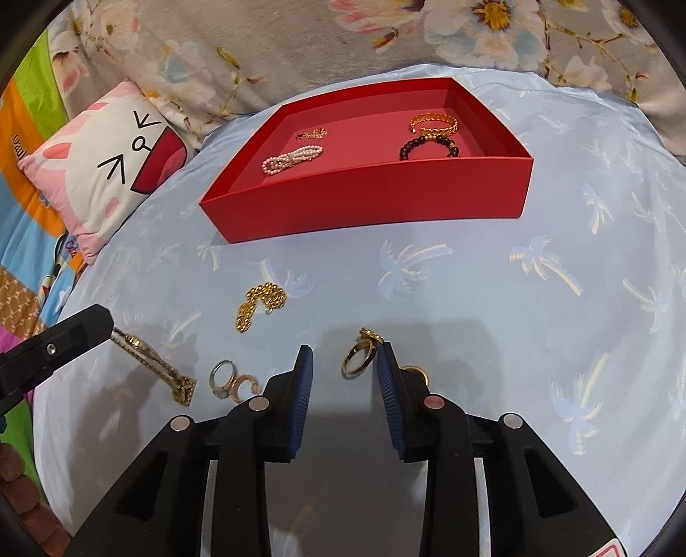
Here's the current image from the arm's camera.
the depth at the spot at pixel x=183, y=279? 20.9 centimetres
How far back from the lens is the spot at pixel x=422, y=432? 6.8 centimetres
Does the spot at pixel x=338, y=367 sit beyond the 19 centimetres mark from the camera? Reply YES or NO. NO
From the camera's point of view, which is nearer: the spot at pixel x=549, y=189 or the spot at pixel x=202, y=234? The spot at pixel x=549, y=189
